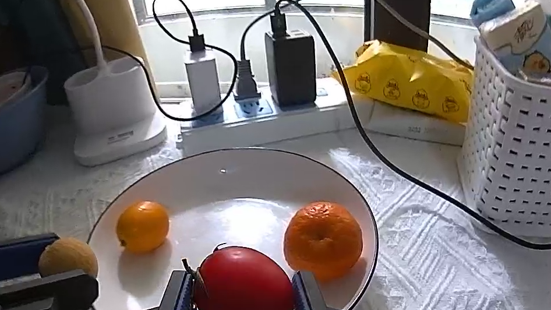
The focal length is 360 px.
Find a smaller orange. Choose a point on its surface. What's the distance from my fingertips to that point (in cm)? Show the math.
Where the fingertips would meet: at (243, 284), depth ≈ 12.9 cm
Smaller orange: at (142, 225), depth ≈ 22.1 cm
Forward = object depth − fingertip depth = 22.1 − 12.9 = 9.2 cm
Right of the fingertips ≈ -6.3 cm
Down from the fingertips ≈ -1.1 cm
Straight-line distance = √(forward² + right² + down²) = √(9.2² + (-6.3)² + (-1.1)²) = 11.2 cm
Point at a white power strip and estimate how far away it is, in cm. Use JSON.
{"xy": [275, 116], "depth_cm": 32.0}
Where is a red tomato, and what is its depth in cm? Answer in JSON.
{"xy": [244, 289], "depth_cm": 10.7}
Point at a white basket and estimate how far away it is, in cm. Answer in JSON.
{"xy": [537, 154], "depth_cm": 16.1}
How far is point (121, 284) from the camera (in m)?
0.21
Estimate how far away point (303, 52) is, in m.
0.30
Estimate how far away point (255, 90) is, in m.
0.35
